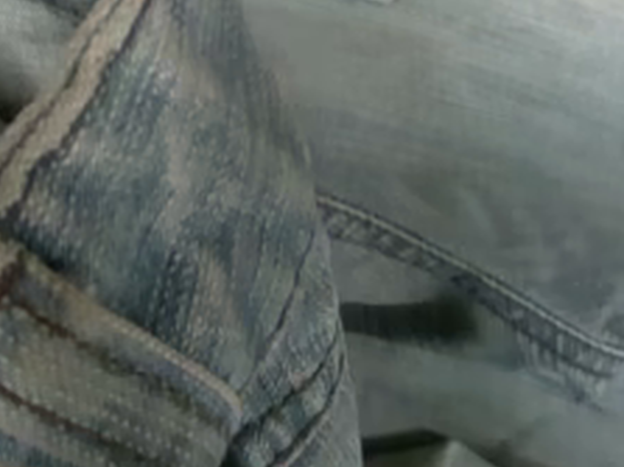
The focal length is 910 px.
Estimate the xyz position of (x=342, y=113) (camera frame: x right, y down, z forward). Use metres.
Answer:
(0.008, -0.033, 0.255)

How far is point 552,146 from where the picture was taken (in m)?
0.281

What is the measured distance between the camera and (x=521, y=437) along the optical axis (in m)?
0.332

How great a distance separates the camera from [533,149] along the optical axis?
0.916 feet

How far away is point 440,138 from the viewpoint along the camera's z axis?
26.7 cm

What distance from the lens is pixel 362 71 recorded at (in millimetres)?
253

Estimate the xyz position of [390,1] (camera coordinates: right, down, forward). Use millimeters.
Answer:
(20, -63, 247)

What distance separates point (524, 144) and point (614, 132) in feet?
0.095

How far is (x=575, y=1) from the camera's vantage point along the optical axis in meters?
0.265

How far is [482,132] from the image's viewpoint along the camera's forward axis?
10.68 inches

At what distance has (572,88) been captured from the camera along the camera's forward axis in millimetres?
275

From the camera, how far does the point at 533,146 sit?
0.279 metres

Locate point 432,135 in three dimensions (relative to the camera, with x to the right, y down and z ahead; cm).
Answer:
(3.3, -2.8, 26.6)
